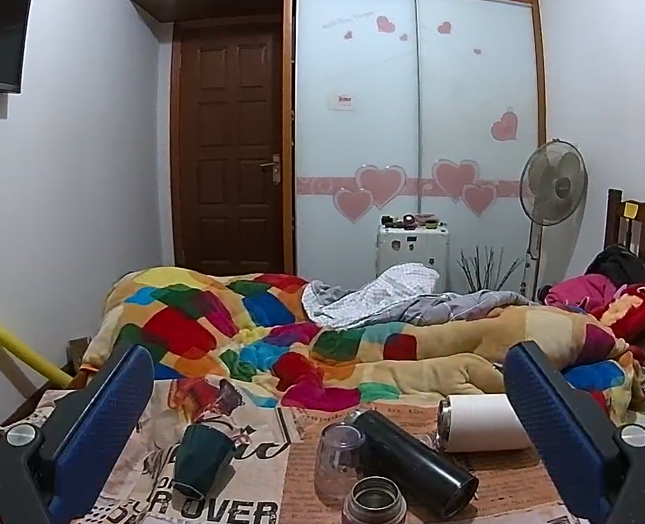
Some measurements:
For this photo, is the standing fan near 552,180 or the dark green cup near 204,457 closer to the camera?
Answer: the dark green cup
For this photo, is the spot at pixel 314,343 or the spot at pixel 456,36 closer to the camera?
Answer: the spot at pixel 314,343
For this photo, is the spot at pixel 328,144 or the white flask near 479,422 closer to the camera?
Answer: the white flask near 479,422
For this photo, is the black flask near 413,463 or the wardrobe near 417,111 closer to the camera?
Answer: the black flask
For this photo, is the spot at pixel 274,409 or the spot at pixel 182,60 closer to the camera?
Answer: the spot at pixel 274,409
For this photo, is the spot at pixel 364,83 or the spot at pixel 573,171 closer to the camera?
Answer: the spot at pixel 573,171
